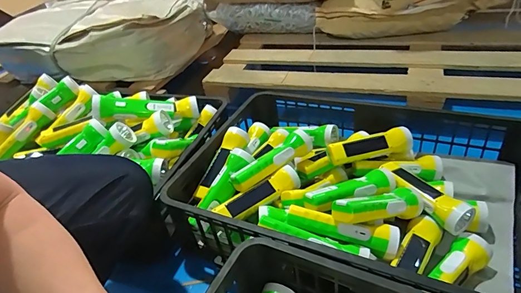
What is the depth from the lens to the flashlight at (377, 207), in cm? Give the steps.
Edges: (331, 210), (423, 202)
Actual size across the view ≈ 14.7 cm
Size in pixels = √((423 - 331)² + (210 - 202)²) = 92 px
Focal length ≈ 340 px
Distance from the camera = focal length × actual size / size in pixels = 340 × 14.7 / 92 = 54.3 cm
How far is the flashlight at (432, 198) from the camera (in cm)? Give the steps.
Edges: (379, 167), (469, 225)
Actual size across the view ≈ 18.7 cm
Size in pixels = √((469 - 379)² + (225 - 167)²) = 107 px
Distance from the camera = focal length × actual size / size in pixels = 340 × 18.7 / 107 = 59.4 cm
